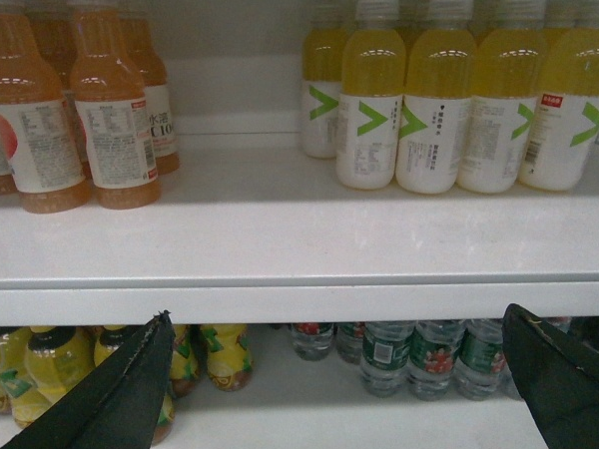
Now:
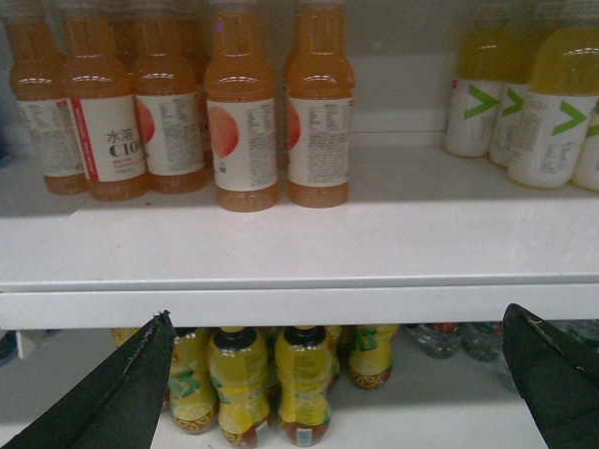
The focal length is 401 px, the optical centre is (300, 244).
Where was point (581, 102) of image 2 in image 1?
[377, 103]
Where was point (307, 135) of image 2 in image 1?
[91, 137]
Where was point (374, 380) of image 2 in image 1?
[228, 382]
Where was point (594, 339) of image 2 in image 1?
[437, 339]
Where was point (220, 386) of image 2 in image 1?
[37, 387]
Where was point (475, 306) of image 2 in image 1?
[211, 309]
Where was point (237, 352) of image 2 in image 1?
[47, 353]
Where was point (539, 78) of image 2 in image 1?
[345, 79]
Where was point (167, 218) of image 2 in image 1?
out of view
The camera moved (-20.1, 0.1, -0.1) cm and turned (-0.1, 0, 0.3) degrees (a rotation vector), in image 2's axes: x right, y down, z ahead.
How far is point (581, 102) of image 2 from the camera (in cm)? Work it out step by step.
Same point in image 1: (377, 103)
Lens distortion: small
Corrected for the turn = (377, 103) rotated by (0.1, 0, -0.3) degrees = (376, 102)
Disparity in x = 376 - 581 = -205 px
Pixels from centre = 376 - 300 = 76 px
Depth = (focal length · move right - pixels from centre · move ahead) / disparity = (401 · (-20.1) - 76 · (-0.1)) / (-205) = (-8060.1 - (-7.6)) / (-205) = -8052.5 / (-205) = 39.3 cm
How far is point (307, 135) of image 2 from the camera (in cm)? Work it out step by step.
Same point in image 1: (91, 137)
Lens distortion: small
Corrected for the turn = (91, 137) rotated by (0.1, 0, -0.3) degrees = (90, 137)
Disparity in x = 90 - 307 = -217 px
Pixels from centre = 90 - 300 = -210 px
Depth = (focal length · move right - pixels from centre · move ahead) / disparity = (401 · (-20.1) - (-210) · (-0.1)) / (-217) = (-8060.1 - 21) / (-217) = -8081.1 / (-217) = 37.2 cm
